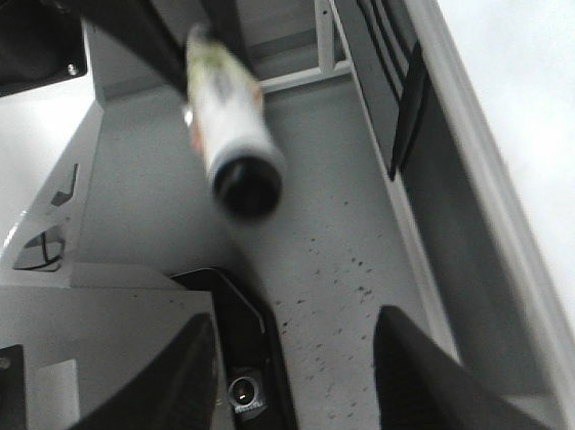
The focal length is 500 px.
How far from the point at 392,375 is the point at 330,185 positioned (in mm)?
1093

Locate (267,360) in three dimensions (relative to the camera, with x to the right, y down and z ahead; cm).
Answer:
(-3.8, 27.4, 94.8)

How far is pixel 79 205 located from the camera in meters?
0.52

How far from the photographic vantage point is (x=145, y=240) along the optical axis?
121.2 centimetres

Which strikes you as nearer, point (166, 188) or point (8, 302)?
point (8, 302)

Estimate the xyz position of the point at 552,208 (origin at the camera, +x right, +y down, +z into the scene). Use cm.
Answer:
(12.9, -0.3, 24.4)

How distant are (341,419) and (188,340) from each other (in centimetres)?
99.7

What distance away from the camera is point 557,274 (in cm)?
24.3

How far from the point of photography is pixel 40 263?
0.55 m

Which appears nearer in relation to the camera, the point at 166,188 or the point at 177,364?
the point at 177,364

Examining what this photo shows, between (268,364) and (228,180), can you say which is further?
(268,364)

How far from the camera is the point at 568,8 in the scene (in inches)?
9.28

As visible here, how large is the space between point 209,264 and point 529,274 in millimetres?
966

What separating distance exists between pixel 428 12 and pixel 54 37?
0.30 m

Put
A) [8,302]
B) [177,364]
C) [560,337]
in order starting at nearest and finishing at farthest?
[177,364] → [560,337] → [8,302]

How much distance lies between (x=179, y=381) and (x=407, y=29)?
0.43 metres

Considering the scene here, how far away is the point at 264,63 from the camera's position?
130.0cm

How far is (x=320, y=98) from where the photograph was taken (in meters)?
1.27

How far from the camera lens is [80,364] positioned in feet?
1.83

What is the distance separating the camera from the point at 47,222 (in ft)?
1.64

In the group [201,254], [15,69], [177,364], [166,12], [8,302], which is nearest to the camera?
[177,364]

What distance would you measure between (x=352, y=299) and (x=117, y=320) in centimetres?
56.6

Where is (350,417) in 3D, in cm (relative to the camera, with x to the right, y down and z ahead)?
(12.5, 40.4, 100.8)
